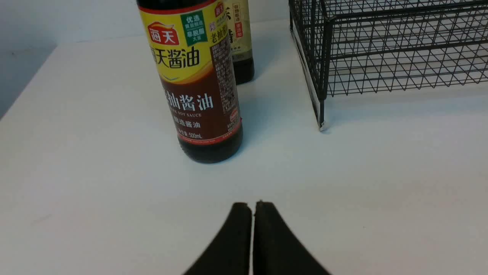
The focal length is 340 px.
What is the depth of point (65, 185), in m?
0.341
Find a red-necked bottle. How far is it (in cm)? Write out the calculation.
Pixel: (201, 88)
Endpoints: (162, 85), (233, 64)
Span in the image = sqrt((233 - 162)^2 + (85 - 64)^2) = 74 px
Physical span: about 6.3 cm
Depth = focal length * physical span / span in the image = 340 * 6.3 / 74 = 28.9 cm
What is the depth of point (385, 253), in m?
0.256
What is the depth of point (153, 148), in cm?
36.8
